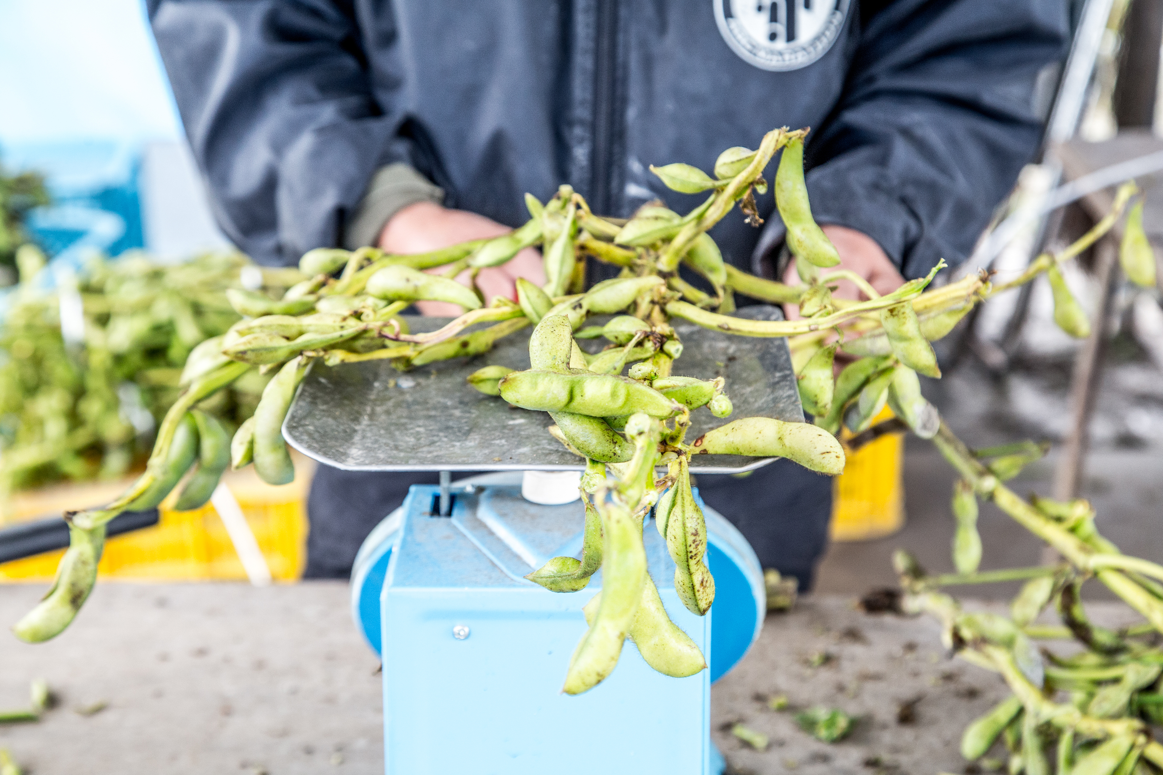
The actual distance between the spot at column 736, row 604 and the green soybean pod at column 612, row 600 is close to 19 centimeters.
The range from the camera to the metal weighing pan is 58 centimeters.
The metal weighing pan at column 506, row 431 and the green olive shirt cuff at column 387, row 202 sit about 30 centimeters from each other.
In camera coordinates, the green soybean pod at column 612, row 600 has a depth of 47 centimeters.
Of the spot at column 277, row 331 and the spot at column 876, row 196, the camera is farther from the spot at column 876, row 196.
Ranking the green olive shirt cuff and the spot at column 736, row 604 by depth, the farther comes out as the green olive shirt cuff.
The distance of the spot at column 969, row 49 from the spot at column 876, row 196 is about 16 centimeters.
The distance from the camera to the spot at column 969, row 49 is 89 centimeters.
